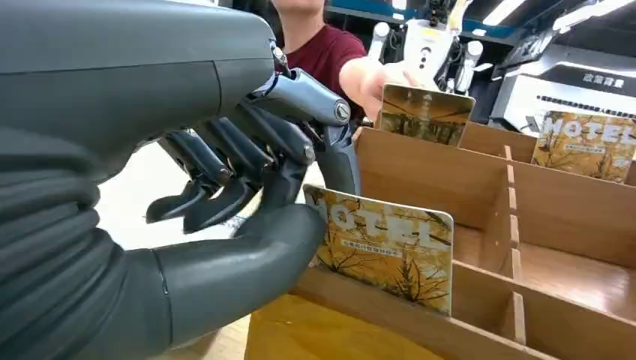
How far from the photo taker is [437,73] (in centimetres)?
173.9
